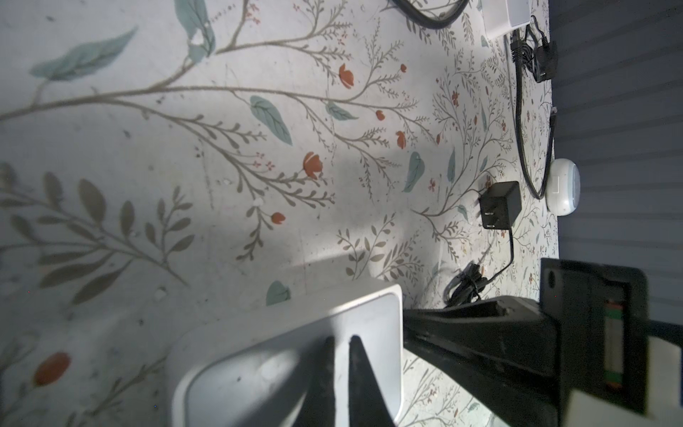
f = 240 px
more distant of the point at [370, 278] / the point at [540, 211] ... point at [540, 211]
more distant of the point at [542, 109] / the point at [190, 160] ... point at [542, 109]
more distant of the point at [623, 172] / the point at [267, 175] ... point at [623, 172]
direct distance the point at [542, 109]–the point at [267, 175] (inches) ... 22.4
